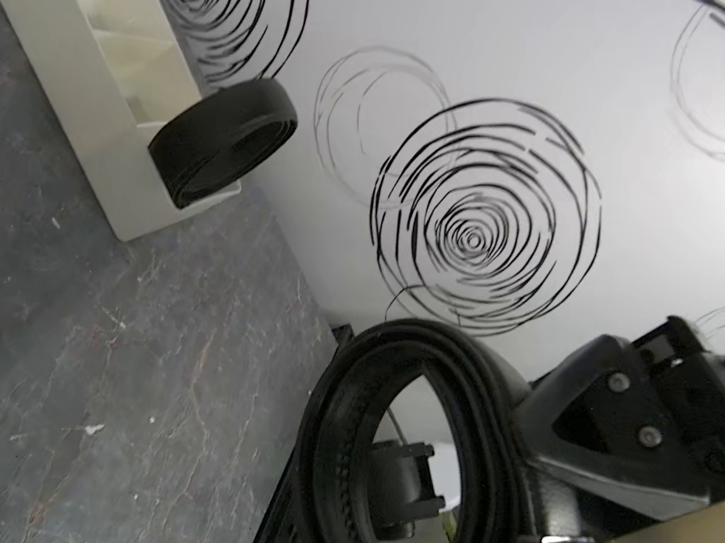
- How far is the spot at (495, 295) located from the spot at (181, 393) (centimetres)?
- About 48.7 cm
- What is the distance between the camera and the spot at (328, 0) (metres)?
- About 0.645 m
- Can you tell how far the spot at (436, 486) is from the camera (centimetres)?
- About 50.2 cm
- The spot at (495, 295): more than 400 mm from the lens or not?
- Yes
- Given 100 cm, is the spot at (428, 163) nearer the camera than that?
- Yes
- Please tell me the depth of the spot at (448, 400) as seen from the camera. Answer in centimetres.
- About 20.9 cm
